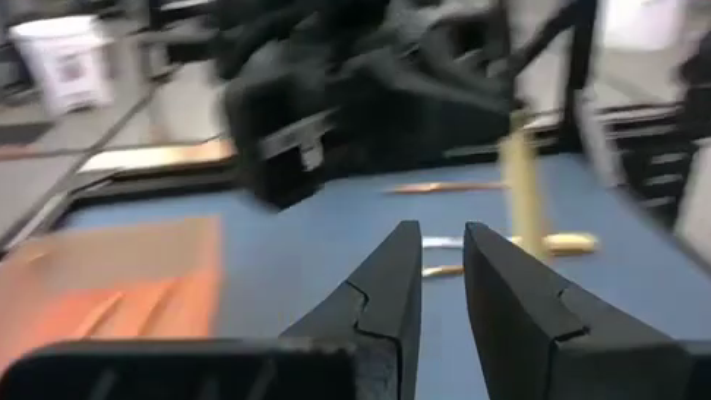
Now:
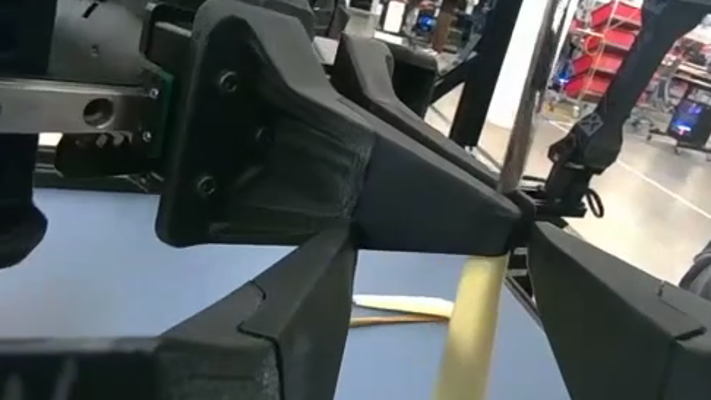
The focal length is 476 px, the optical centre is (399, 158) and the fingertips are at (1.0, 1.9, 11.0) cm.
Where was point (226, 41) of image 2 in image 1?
[360, 78]
